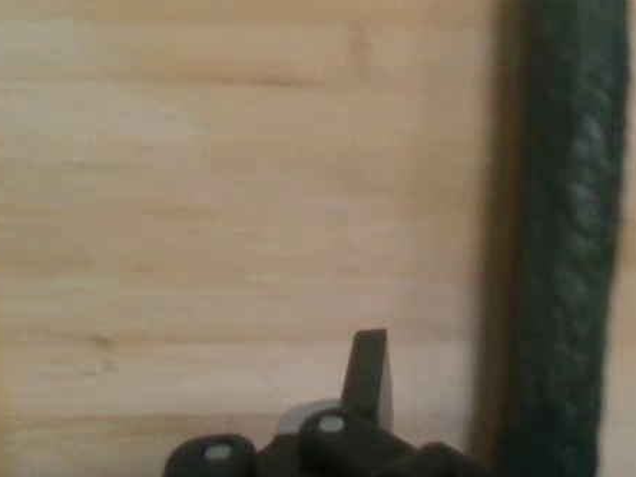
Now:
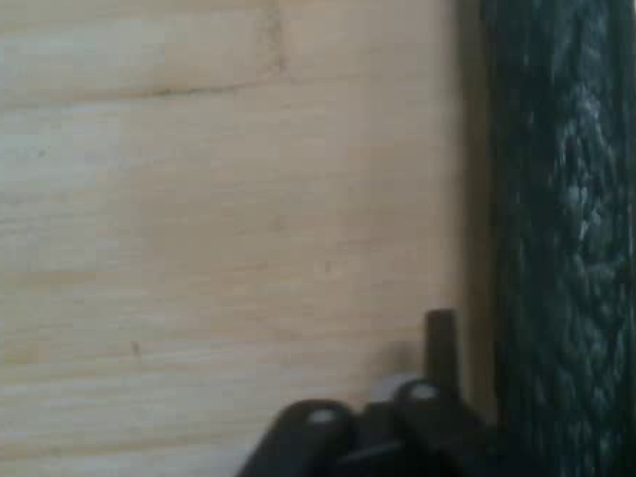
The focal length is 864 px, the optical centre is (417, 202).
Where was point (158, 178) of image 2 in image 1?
[260, 146]
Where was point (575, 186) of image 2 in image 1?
[580, 185]
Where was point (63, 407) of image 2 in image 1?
[177, 309]
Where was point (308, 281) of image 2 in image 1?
[368, 235]
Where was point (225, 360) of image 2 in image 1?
[301, 286]
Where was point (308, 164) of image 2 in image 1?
[374, 148]
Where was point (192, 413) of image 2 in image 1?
[274, 322]
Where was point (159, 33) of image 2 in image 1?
[269, 36]
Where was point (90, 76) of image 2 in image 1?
[214, 63]
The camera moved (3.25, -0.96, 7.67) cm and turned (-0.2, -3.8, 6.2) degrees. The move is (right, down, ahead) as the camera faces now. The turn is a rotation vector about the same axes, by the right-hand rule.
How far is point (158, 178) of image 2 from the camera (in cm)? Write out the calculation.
Match in image 1: (260, 146)
Lens distortion: small
With the camera's turn undone = (260, 146) rotated by (0.2, 3.8, -6.2) degrees = (313, 158)
Shift in x = 313 - 158 = 155 px
Pixels from centre = 313 - 417 = -104 px
Depth = (focal length × move right - pixels from centre × move ahead) / shift = (864 × 3.25 - (-104) × 7.67) / 155 = (2808 - (-797.68)) / 155 = 3605.68 / 155 = 23.3 cm
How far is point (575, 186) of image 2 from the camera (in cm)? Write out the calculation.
Match in image 1: (580, 185)
Lens distortion: small
With the camera's turn undone = (580, 185) rotated by (0.2, 3.8, -6.2) degrees = (637, 161)
Shift in x = 637 - 575 = 62 px
Pixels from centre = 637 - 417 = 220 px
Depth = (focal length × move right - pixels from centre × move ahead) / shift = (864 × 3.25 - 220 × 7.67) / 62 = (2808 - 1687.4) / 62 = 1120.6 / 62 = 18.1 cm
